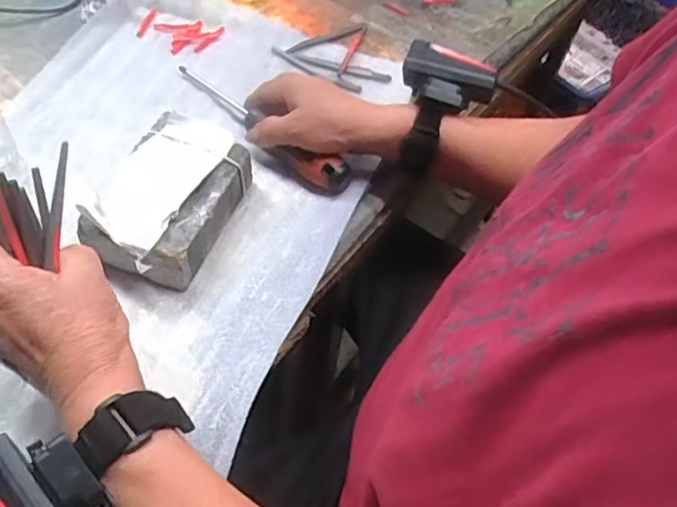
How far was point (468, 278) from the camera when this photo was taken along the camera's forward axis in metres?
0.290

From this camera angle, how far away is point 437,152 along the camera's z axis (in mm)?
454

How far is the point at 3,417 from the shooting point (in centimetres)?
37.1

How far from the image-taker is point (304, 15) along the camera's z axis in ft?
2.104

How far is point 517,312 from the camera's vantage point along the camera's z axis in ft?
0.713

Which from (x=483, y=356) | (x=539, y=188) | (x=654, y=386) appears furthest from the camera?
(x=539, y=188)

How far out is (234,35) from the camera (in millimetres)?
609

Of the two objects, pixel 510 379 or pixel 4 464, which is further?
pixel 4 464

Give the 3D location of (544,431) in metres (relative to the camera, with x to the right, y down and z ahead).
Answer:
(0.057, 0.049, 0.166)

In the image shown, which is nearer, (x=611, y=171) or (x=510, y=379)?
(x=510, y=379)

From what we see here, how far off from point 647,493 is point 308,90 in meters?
0.396

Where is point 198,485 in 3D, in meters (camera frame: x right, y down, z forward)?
(-0.060, 0.100, 0.260)

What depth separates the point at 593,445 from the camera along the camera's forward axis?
14.1cm

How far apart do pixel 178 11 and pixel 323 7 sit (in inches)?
6.05

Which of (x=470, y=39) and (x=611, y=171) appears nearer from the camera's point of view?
(x=611, y=171)

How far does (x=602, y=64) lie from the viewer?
3.637 feet

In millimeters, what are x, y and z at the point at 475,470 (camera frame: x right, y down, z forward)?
(45, 71, 196)

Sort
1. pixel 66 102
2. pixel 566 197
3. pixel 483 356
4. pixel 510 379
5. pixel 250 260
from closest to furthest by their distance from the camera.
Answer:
pixel 510 379 < pixel 483 356 < pixel 566 197 < pixel 250 260 < pixel 66 102

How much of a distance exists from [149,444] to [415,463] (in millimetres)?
121

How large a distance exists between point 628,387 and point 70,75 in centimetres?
55.9

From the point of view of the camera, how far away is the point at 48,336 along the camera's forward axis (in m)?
0.297

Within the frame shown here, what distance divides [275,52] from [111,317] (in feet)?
1.211

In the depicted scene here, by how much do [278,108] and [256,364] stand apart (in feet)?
0.718
